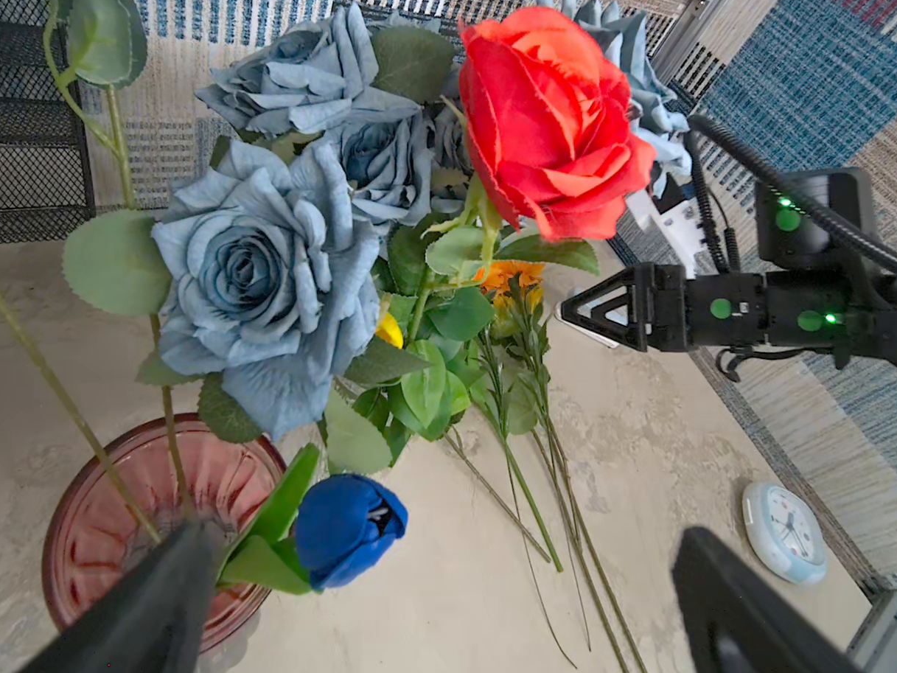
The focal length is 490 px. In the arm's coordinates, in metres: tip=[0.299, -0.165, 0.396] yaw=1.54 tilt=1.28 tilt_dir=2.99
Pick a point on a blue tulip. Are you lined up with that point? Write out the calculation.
Blue tulip: pixel (351, 521)
Where the gripper would land if lowered vertically: below the image
Offset right in the image: about -0.009 m
Offset up in the image: about 0.031 m
Image right, in the arm's axes = (cos(yaw), sin(yaw)) = (cos(1.54), sin(1.54)) = (0.031, 1.000)
Image up, in the arm's axes = (-sin(yaw), cos(yaw)) = (-1.000, 0.031)
Move = offset right * image right + offset up * image up = -0.009 * (0.031, 1.000) + 0.031 * (-1.000, 0.031) = (-0.031, -0.008) m
Goal = tip + move = (0.299, -0.165) + (-0.031, -0.008) = (0.268, -0.173) m
Length of the move = sqrt((-0.031)^2 + (-0.008)^2) = 0.032 m
Lined up (within 0.02 m)? 0.032 >= 0.02, so no
